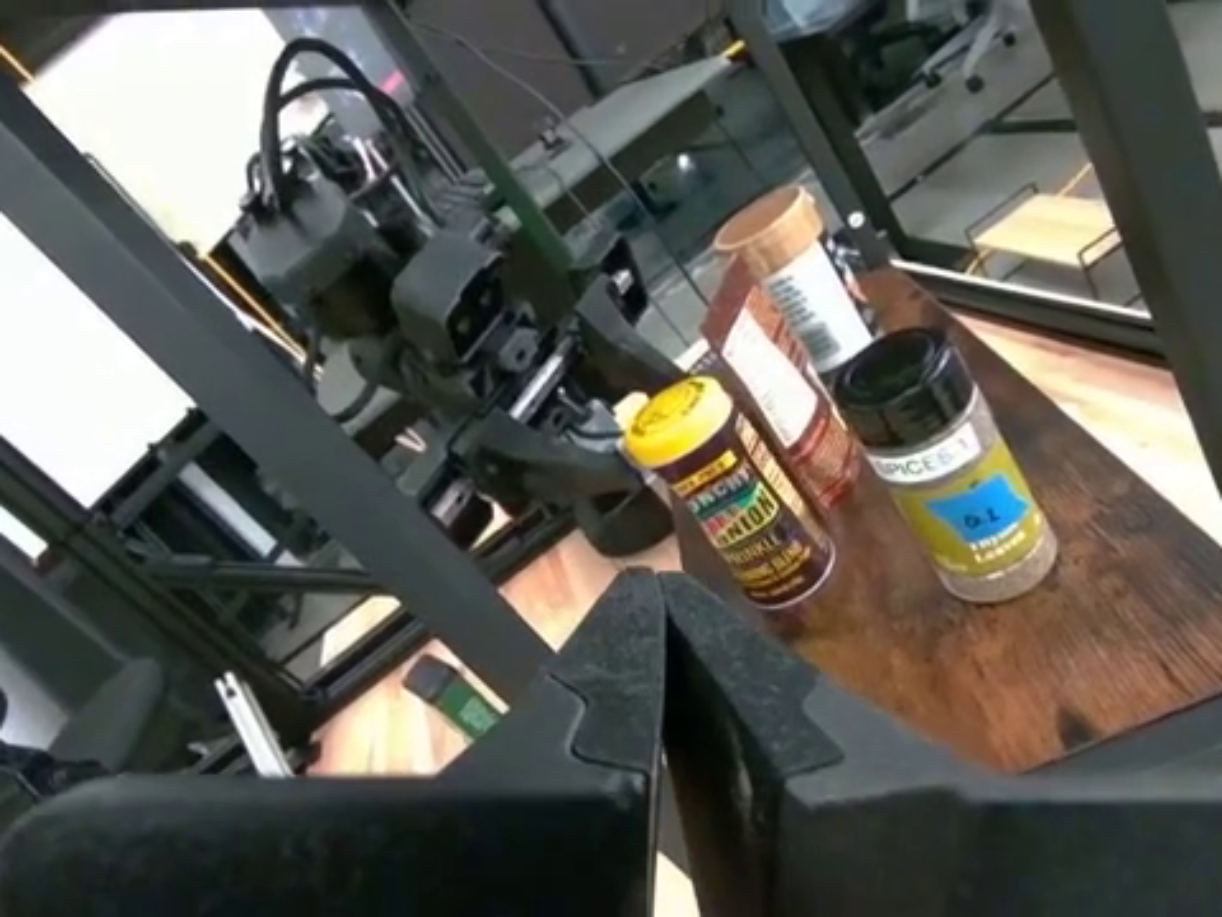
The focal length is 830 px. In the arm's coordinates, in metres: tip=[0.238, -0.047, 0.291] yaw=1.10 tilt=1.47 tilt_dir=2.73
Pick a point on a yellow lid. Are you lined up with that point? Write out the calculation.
Yellow lid: pixel (686, 411)
Going straight down, the gripper lands: below the picture
Offset right in the picture ≈ -0.013 m
Offset up in the picture ≈ 0.233 m
Picture right, in the arm's axes = (cos(yaw), sin(yaw)) = (cos(1.10), sin(1.10)) = (0.454, 0.891)
Picture up, in the arm's axes = (-sin(yaw), cos(yaw)) = (-0.891, 0.454)
Move = offset right × picture right + offset up × picture up = -0.013 × (0.454, 0.891) + 0.233 × (-0.891, 0.454) = (-0.214, 0.094) m
Target = tip + move = (0.238, -0.047) + (-0.214, 0.094) = (0.024, 0.047) m
Distance to move = √((-0.214)² + 0.094²) = 0.234 m
Lined up (within 0.02 m)? 0.234 ≥ 0.02, so no
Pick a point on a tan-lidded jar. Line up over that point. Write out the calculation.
Tan-lidded jar: pixel (772, 233)
Going straight down, the gripper lands: below the picture
Offset right in the picture ≈ 0.063 m
Offset up in the picture ≈ 0.374 m
Picture right, in the arm's axes = (cos(yaw), sin(yaw)) = (cos(1.10), sin(1.10)) = (0.454, 0.891)
Picture up, in the arm's axes = (-sin(yaw), cos(yaw)) = (-0.891, 0.454)
Move = offset right × picture right + offset up × picture up = 0.063 × (0.454, 0.891) + 0.374 × (-0.891, 0.454) = (-0.305, 0.226) m
Target = tip + move = (0.238, -0.047) + (-0.305, 0.226) = (-0.067, 0.179) m
Distance to move = √((-0.305)² + 0.226²) = 0.380 m
Lined up before the move (within 0.02 m)? 0.380 ≥ 0.02, so no
